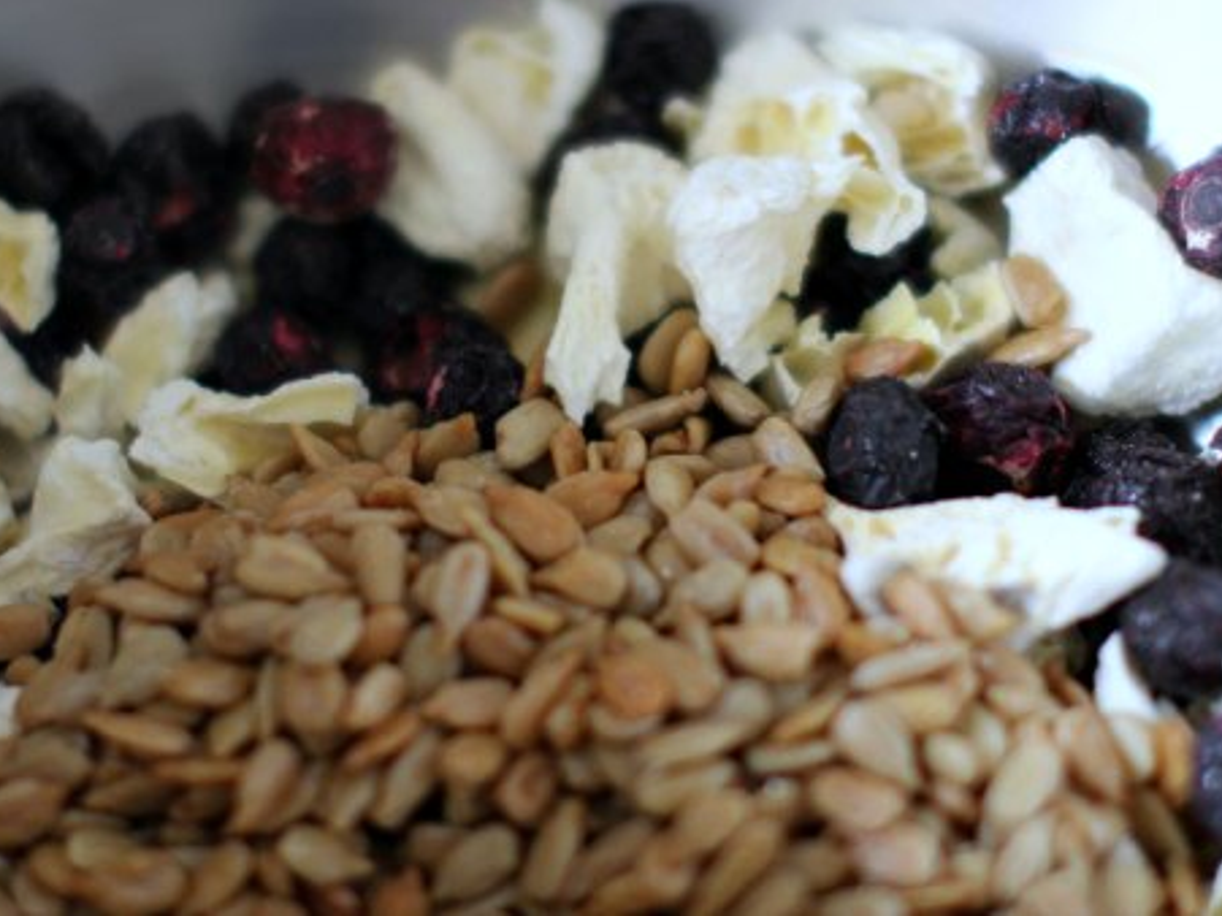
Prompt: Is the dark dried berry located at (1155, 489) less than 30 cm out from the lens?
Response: Yes

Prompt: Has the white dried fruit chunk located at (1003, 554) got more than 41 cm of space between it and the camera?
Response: No

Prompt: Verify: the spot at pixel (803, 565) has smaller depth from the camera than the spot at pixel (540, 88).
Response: Yes

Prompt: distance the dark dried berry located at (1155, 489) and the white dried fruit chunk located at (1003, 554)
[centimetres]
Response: Around 1.4 cm

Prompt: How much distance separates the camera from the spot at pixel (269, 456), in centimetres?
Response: Around 23.6 cm

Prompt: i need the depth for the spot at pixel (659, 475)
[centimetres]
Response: Around 22.1 cm

